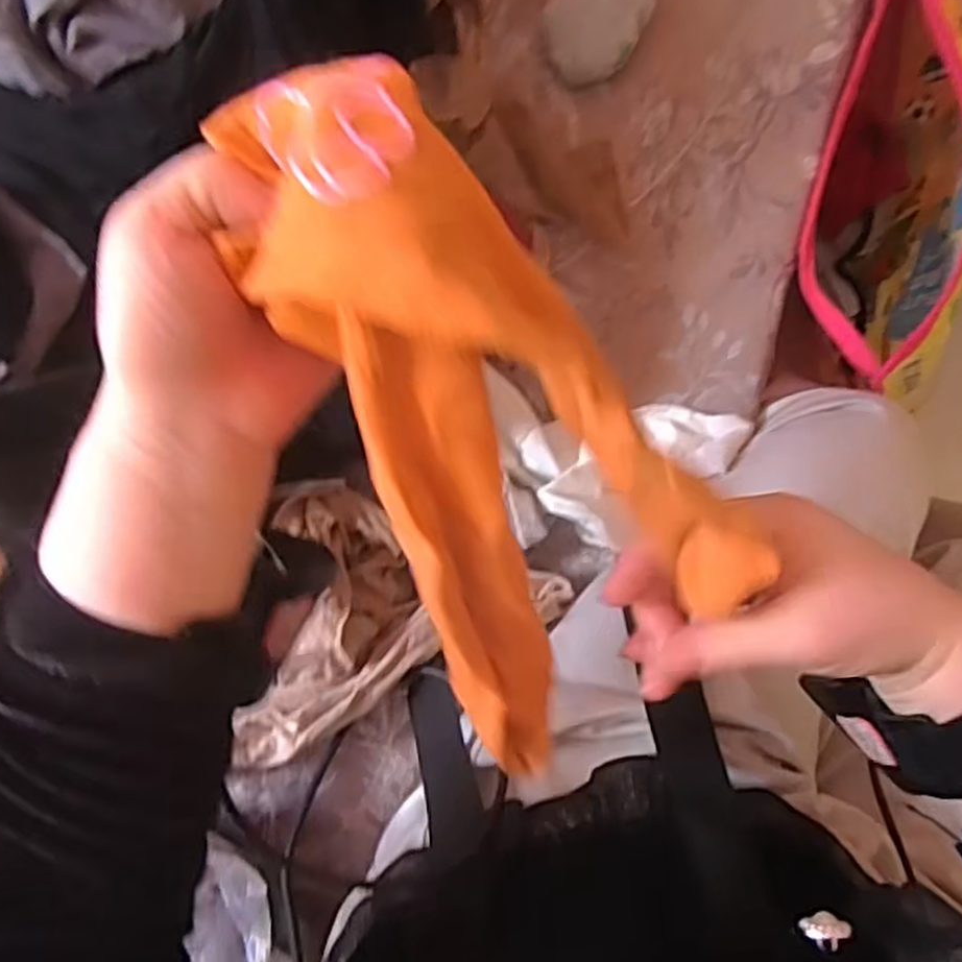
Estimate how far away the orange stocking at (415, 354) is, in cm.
26.9
